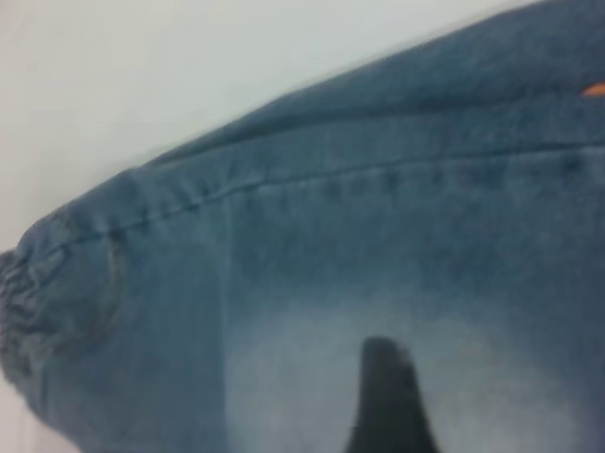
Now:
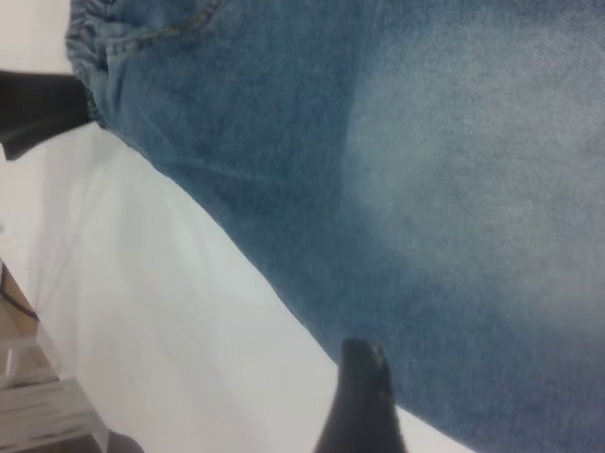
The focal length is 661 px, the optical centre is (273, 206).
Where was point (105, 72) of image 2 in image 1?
[30, 377]
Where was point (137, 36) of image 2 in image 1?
[54, 342]
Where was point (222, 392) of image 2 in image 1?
out of view
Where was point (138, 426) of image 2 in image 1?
out of view
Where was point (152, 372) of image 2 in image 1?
out of view
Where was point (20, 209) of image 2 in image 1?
out of view
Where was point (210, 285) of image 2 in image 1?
out of view
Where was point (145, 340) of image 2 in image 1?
out of view
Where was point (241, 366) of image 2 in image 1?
out of view
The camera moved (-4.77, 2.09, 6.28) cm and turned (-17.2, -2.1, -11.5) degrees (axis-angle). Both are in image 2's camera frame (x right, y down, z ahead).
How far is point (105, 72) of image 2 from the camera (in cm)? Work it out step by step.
Match in image 1: (30, 377)
Lens distortion: small
With the camera's turn undone = (30, 377) rotated by (17.2, 2.1, 11.5) degrees = (53, 128)
Shift in y = 128 - 72 = 56 px
Pixels from centre = 128 - 206 = -78 px
Depth = (focal length * move down - pixels from centre * move ahead) / shift = (661 * 2.09 - (-78) * 6.28) / 56 = (1381.49 - (-489.84)) / 56 = 1871.33 / 56 = 33.4 cm
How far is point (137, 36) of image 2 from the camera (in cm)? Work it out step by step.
Match in image 1: (54, 342)
Lens distortion: small
With the camera's turn undone = (54, 342) rotated by (17.2, 2.1, 11.5) degrees = (79, 99)
Shift in y = 99 - 36 = 63 px
Pixels from centre = 99 - 206 = -107 px
Depth = (focal length * move down - pixels from centre * move ahead) / shift = (661 * 2.09 - (-107) * 6.28) / 63 = (1381.49 - (-671.96)) / 63 = 2053.45 / 63 = 32.6 cm
